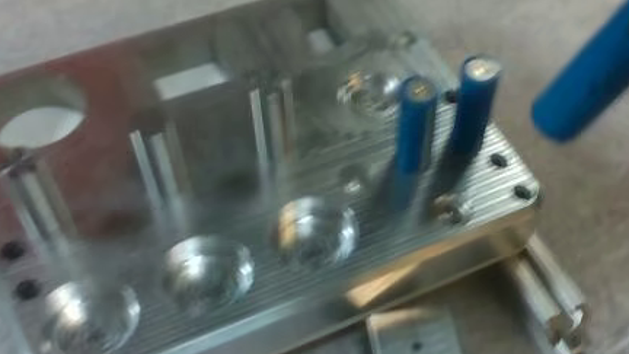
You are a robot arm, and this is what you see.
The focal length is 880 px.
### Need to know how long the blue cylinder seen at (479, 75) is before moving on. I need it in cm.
Roughly 5.2 cm at its longest.

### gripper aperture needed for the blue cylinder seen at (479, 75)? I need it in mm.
17 mm or so.

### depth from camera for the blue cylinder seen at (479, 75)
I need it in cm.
I'd estimate 40.2 cm.

